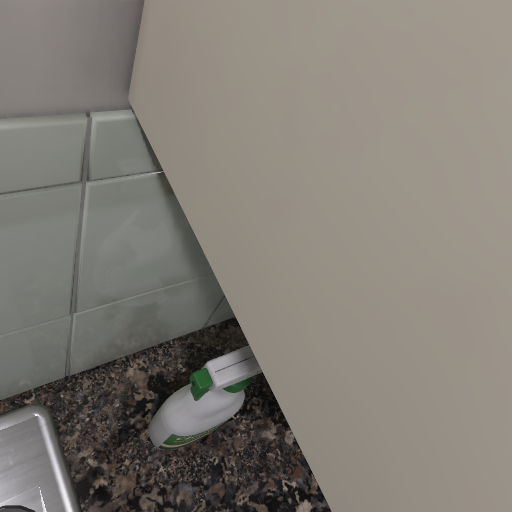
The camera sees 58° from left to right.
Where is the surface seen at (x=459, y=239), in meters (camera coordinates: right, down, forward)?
(0.046, -0.004, 0.103)

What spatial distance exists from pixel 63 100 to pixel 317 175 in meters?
0.16

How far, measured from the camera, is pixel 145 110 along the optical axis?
0.765ft

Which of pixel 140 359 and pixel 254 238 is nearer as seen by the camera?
pixel 254 238

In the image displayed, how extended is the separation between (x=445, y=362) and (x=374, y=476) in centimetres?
5.7

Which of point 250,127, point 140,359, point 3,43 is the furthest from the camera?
point 140,359

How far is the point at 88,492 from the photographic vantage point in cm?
55.1

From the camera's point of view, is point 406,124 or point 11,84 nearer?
point 406,124

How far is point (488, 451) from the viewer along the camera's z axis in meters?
0.11

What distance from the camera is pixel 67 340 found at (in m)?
0.50

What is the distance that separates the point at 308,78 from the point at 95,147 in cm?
17.3

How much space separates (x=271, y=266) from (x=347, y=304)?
39mm

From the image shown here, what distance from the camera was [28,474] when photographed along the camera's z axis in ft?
1.76

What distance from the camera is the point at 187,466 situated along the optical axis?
605 millimetres

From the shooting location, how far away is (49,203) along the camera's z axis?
11.41 inches

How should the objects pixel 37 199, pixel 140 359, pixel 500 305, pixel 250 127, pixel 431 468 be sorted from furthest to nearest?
1. pixel 140 359
2. pixel 37 199
3. pixel 250 127
4. pixel 431 468
5. pixel 500 305

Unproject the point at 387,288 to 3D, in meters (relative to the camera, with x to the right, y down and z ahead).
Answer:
(0.036, 0.009, 0.125)

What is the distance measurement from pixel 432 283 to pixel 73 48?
0.19 meters

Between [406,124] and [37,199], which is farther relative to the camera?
[37,199]

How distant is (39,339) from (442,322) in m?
0.44

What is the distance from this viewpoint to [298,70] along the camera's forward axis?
0.13 meters

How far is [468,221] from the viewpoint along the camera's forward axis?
0.10m

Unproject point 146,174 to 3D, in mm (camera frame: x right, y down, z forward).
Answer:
(-74, -55, 312)
